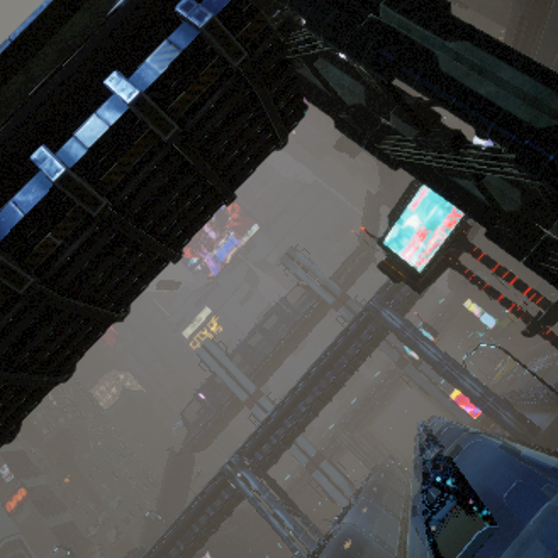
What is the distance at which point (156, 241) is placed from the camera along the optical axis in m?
8.05

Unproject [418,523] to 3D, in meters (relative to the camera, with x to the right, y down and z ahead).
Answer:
(9.89, 17.06, 40.27)

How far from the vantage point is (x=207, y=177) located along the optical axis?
787 cm

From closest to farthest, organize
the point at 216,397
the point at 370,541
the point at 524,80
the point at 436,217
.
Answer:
the point at 524,80, the point at 436,217, the point at 370,541, the point at 216,397

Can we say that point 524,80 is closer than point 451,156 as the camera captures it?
Yes

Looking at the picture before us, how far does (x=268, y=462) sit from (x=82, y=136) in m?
31.4

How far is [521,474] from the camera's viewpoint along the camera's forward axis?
1050 centimetres

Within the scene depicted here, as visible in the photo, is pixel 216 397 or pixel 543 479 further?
pixel 216 397

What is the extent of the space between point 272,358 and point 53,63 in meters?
55.9

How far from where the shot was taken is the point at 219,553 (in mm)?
55492

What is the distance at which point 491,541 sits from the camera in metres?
10.4

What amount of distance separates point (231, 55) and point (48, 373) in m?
5.67

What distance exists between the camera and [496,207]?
7.32 m

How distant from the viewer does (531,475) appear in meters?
10.5

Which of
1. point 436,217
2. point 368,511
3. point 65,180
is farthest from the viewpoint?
point 368,511

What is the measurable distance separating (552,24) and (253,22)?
67.9ft

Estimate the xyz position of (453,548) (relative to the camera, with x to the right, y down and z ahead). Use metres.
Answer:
(1.37, 2.07, 4.45)

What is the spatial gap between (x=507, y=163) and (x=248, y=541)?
64482mm

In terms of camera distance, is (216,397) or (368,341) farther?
(216,397)

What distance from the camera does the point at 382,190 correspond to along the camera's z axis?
62.2 metres

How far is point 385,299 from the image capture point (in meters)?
35.2

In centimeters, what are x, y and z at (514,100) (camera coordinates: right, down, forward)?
(247, -189, 553)

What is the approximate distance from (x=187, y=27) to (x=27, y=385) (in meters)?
5.72
